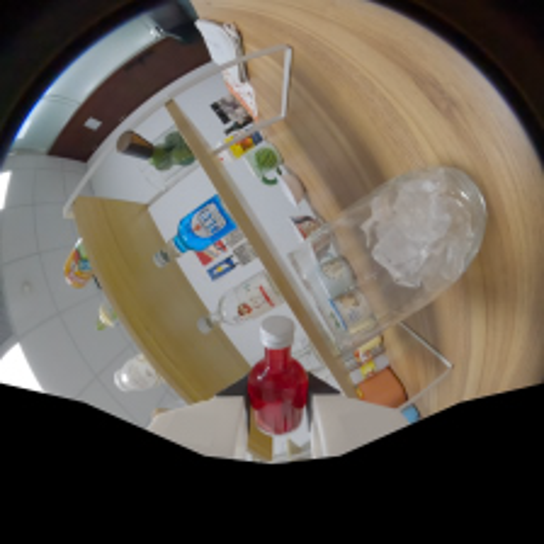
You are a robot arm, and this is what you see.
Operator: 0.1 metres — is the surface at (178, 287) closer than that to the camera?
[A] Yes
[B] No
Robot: B
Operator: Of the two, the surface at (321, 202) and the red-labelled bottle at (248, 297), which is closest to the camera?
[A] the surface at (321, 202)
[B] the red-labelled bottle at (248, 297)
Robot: B
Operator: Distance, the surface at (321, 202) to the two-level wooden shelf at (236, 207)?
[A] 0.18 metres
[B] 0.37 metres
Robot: B
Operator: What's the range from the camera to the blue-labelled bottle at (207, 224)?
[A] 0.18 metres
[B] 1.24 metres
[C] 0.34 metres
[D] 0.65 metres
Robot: A
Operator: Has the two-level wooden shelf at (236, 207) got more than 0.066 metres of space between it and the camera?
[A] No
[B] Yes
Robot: B
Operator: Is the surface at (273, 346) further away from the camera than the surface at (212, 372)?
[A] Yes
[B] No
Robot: B
